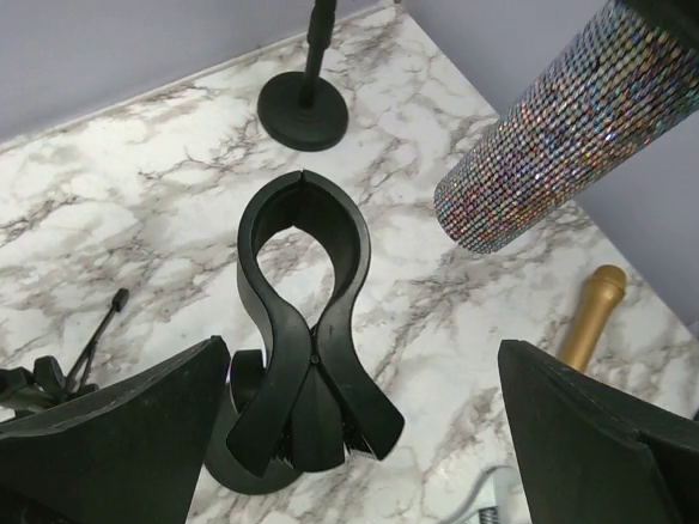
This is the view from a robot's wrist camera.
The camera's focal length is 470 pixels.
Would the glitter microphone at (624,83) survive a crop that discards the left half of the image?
Yes.
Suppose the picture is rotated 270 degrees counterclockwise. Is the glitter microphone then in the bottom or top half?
Bottom.
